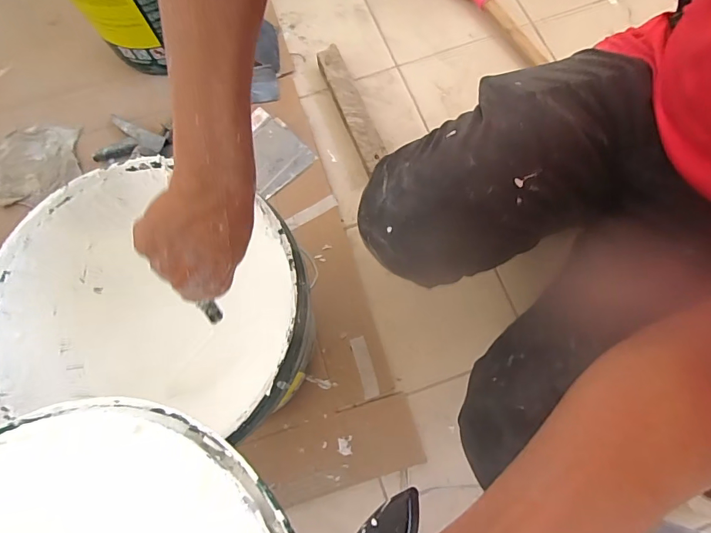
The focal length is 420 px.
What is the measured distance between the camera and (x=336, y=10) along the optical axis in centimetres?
93.7

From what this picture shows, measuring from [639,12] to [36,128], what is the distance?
128.4 centimetres

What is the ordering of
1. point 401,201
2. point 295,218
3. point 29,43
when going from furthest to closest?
point 29,43 → point 295,218 → point 401,201

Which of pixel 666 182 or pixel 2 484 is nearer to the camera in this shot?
pixel 2 484

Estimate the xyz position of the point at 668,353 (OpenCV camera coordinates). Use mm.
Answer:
(191, 53, 257)

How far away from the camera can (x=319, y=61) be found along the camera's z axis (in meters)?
0.826

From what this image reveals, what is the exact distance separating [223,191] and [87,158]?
711 mm

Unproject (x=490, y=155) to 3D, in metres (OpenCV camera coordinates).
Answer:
(0.114, -0.094, 0.351)

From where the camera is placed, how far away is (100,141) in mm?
851

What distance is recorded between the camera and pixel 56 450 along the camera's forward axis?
23.2 cm

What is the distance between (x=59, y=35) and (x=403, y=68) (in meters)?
0.808

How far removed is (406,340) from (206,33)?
541 mm

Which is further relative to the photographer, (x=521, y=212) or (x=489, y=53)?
(x=489, y=53)

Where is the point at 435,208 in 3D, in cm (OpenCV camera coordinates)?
(6.4, -4.7, 33.2)

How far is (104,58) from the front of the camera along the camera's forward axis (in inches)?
36.04

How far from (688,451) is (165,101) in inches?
38.49

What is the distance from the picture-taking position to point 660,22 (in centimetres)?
43.1

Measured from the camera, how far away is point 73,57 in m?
0.925

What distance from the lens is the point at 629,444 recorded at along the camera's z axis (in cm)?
22.2

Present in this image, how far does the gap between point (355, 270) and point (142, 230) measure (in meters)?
0.437

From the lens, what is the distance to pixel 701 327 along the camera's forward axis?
0.273 m

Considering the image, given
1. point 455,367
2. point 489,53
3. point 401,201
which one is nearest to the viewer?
point 401,201

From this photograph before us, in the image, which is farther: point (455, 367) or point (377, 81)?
point (377, 81)
